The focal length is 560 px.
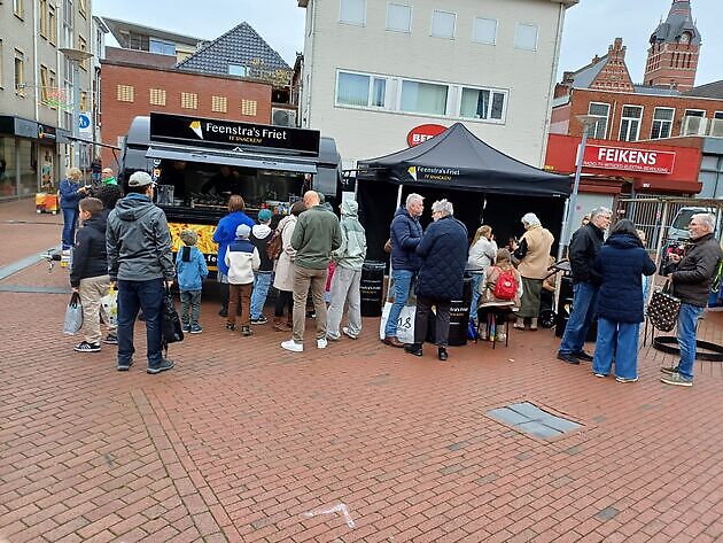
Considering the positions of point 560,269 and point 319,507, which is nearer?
point 319,507

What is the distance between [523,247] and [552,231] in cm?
300

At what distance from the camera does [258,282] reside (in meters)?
7.38

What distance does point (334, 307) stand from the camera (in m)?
7.02

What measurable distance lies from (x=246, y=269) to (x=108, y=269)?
1.75 m

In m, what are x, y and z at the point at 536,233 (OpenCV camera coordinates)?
(2.57, -0.56, 8.20)

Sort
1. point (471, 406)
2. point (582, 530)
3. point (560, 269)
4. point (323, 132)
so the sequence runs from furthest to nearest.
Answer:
point (323, 132), point (560, 269), point (471, 406), point (582, 530)

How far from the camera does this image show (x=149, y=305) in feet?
17.1

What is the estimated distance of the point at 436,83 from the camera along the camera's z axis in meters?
20.5

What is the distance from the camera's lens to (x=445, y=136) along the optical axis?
10141 mm

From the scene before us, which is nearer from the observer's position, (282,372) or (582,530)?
(582,530)

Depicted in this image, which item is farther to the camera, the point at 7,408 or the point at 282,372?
the point at 282,372

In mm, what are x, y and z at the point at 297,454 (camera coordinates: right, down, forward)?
(-461, 1321, 4043)

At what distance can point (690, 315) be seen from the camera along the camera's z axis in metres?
6.01

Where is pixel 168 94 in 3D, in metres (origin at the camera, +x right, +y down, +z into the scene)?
(-9.83, -8.99, 28.39)

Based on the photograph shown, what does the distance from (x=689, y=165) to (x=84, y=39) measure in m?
34.7

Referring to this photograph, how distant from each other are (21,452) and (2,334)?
3003 millimetres

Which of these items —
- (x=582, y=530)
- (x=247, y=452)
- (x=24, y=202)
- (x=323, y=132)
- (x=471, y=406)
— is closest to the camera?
(x=582, y=530)

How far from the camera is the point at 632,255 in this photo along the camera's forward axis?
5.99m

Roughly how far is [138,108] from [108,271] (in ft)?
83.7

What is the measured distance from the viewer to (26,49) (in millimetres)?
24641

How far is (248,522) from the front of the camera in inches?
127

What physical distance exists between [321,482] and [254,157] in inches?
241
